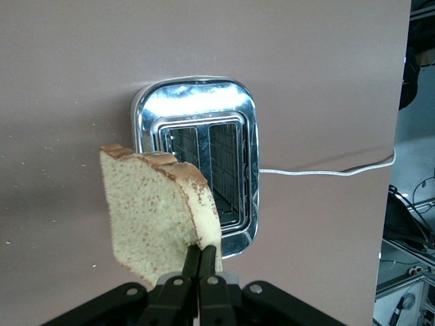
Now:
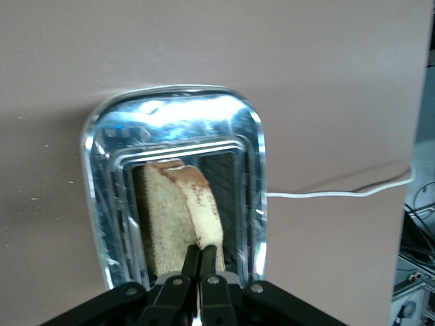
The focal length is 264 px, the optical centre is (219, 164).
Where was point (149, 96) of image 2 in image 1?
[179, 83]
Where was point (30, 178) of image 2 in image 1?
[80, 149]
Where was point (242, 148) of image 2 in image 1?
[241, 121]
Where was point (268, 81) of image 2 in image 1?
[266, 76]
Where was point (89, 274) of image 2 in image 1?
hidden
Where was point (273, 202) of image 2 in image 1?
[268, 176]
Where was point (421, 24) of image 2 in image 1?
[400, 29]
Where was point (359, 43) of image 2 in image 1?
[345, 45]
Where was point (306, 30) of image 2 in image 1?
[298, 34]
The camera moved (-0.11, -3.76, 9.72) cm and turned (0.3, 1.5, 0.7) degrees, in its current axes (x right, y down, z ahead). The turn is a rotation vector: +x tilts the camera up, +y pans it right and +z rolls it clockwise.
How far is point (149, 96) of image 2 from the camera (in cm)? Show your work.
Same point in image 1: (179, 83)
Lens distortion: small
Without the rotation = (179, 83) rotated by (-0.3, -1.5, -0.7) degrees = (171, 85)
Parallax in x = 171 − 149 = 22 px
Pixels from centre = 171 − 219 = -48 px
Depth = (focal length × move right − pixels from centre × move ahead) / parallax = (264 × (-0.11) − (-48) × 9.72) / 22 = (-29.04 − (-466.56)) / 22 = 437.52 / 22 = 19.9 cm
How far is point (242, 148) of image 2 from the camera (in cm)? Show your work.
Same point in image 1: (241, 121)
Lens distortion: small
Without the rotation = (241, 121) rotated by (-0.3, -1.5, -0.7) degrees = (234, 122)
Parallax in y = 122 − 148 = -26 px
Pixels from centre = 122 − 164 = -42 px
Depth = (focal length × move down − pixels from centre × move ahead) / parallax = (264 × (-3.76) − (-42) × 9.72) / (-26) = (-992.64 − (-408.24)) / (-26) = -584.4 / (-26) = 22.5 cm
